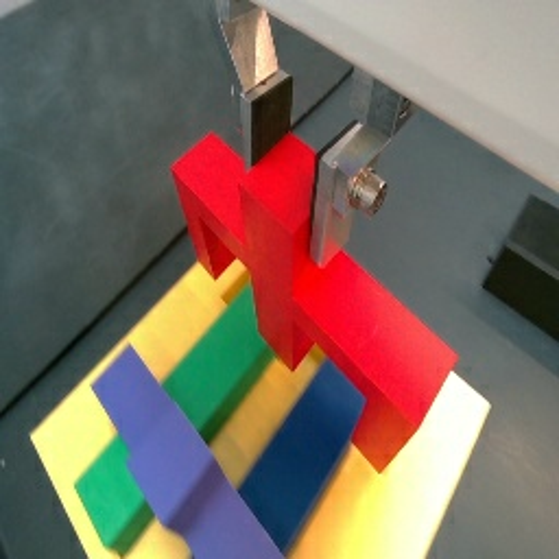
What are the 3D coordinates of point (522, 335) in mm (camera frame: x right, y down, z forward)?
(234, 37, 317)

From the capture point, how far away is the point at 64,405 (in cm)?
24.9

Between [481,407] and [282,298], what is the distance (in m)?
0.166

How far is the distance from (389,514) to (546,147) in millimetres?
199

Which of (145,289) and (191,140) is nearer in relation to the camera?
(145,289)

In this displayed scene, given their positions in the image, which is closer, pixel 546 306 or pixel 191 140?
pixel 546 306

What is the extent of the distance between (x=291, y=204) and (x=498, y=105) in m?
0.087

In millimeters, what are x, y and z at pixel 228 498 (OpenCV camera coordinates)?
(-24, 86, 180)

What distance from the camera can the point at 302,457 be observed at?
200mm

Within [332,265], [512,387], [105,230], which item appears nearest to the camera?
[332,265]

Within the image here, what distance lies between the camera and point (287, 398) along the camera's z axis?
245 millimetres

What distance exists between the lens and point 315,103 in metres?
0.482

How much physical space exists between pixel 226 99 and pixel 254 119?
301 millimetres

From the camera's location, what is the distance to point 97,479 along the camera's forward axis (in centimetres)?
19.9

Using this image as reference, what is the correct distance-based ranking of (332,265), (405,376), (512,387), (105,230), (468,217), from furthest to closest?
1. (468,217)
2. (105,230)
3. (512,387)
4. (332,265)
5. (405,376)

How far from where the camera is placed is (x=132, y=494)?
0.195m

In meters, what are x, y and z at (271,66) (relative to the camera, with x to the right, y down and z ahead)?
(0.000, -0.066, 0.138)

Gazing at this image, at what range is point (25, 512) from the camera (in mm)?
268

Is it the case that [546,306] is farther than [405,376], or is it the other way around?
[546,306]

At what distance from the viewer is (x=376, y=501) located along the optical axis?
212 mm

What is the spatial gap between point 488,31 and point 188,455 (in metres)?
0.156

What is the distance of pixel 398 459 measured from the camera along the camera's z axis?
0.223 meters

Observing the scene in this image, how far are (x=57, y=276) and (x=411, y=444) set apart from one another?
322mm
